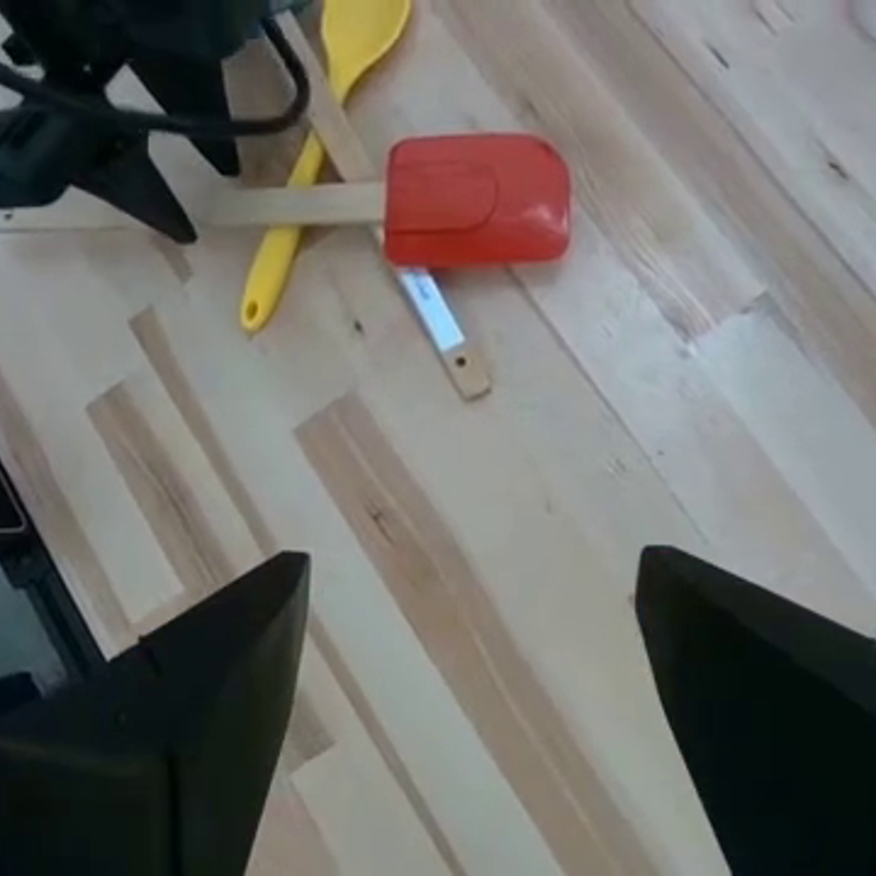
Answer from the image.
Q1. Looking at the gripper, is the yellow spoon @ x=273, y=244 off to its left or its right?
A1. Left

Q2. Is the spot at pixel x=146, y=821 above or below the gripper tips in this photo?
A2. Below

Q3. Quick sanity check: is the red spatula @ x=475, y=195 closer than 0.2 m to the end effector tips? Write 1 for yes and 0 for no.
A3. 0

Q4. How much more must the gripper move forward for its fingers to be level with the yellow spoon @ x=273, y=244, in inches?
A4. ~12.0 in

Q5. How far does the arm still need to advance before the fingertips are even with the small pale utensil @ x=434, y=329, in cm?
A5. ~26.9 cm

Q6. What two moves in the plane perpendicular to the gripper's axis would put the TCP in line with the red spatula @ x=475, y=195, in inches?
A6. 0.9 in to the right; 1.4 in up

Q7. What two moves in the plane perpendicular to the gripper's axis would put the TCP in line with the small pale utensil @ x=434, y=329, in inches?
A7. 0.2 in to the right; 1.0 in down

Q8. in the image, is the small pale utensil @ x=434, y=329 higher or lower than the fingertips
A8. Higher

